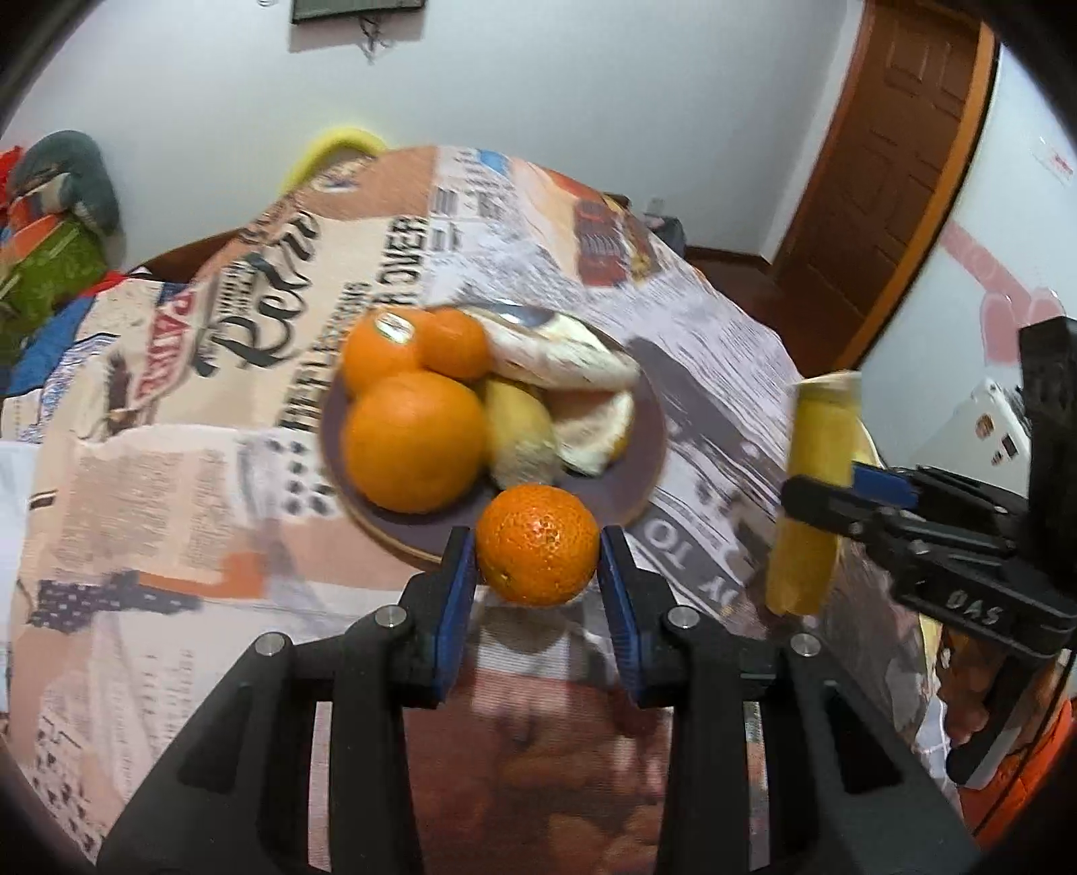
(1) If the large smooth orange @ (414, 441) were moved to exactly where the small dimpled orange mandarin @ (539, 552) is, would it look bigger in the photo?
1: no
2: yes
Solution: 2
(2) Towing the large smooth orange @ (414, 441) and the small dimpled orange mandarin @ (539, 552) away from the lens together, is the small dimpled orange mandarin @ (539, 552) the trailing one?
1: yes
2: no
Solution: 1
